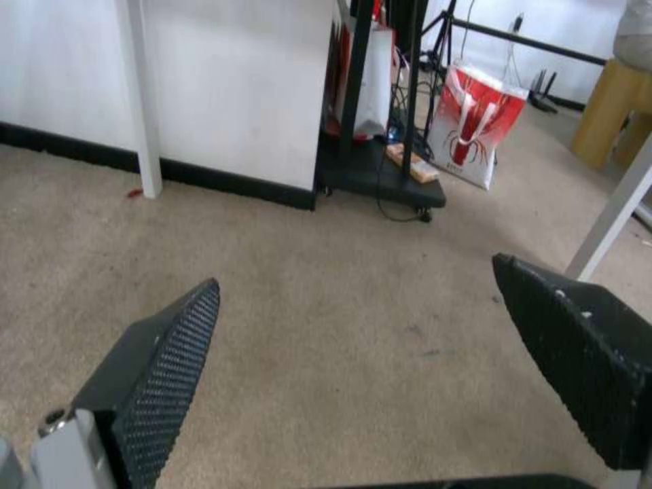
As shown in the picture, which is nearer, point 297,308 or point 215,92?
point 297,308

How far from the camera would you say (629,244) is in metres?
1.239

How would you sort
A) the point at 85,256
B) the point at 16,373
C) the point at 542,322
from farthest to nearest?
1. the point at 85,256
2. the point at 16,373
3. the point at 542,322

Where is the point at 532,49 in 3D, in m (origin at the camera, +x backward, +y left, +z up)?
(-2.615, -1.652, 1.209)

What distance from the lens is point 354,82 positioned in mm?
922

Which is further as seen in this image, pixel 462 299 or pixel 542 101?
pixel 542 101

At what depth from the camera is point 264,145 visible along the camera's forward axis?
0.892 m

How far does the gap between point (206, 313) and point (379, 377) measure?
571 mm

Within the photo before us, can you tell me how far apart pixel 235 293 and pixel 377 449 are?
0.371 meters

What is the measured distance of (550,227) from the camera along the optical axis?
121.9cm

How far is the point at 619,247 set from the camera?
1.204m

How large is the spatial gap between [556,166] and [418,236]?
3.985ft

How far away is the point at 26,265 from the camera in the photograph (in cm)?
65.1

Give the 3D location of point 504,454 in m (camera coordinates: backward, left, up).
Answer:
(-0.567, -0.308, -0.264)

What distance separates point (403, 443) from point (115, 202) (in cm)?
79.2

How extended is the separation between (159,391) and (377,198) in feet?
3.209

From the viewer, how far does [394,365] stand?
65.9cm

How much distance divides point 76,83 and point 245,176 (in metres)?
0.451

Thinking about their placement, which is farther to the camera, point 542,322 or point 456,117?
point 456,117

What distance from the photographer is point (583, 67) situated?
2670 millimetres

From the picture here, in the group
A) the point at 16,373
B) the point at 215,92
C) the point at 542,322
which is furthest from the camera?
the point at 215,92

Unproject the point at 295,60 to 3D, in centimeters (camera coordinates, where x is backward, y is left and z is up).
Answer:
(-79.5, 7.2, 34.4)

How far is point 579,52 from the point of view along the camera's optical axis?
263.3cm
